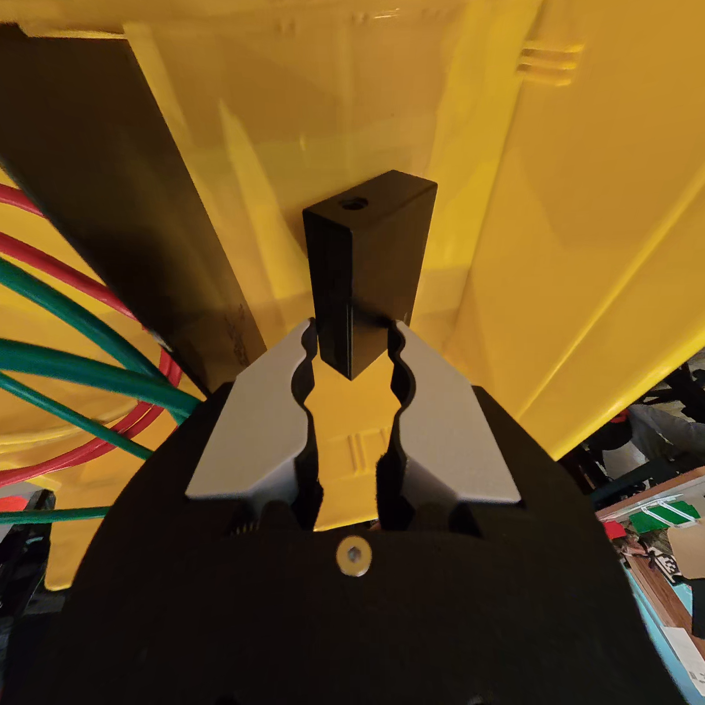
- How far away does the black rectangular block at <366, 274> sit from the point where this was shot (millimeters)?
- ~114 millimeters
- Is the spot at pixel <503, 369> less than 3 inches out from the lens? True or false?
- false
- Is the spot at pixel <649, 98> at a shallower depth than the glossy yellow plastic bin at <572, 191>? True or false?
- true
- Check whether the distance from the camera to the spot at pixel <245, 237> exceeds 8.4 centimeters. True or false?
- true
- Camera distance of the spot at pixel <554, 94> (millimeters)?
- ~101 millimeters
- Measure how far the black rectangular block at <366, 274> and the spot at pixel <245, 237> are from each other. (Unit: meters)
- ~0.063 meters
